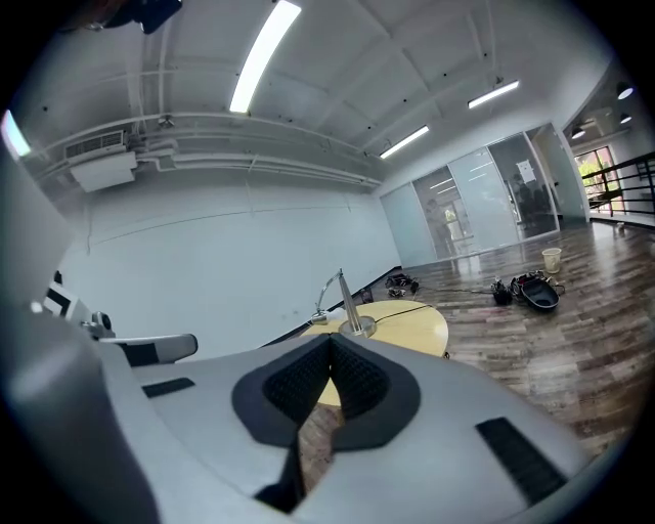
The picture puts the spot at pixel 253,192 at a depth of 8.3 feet.
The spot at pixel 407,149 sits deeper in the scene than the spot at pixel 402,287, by 2.0 feet.
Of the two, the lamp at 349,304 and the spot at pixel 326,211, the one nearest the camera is the lamp at 349,304.
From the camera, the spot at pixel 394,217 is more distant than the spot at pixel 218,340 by 8.9 feet.
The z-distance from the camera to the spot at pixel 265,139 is 7.1 feet.
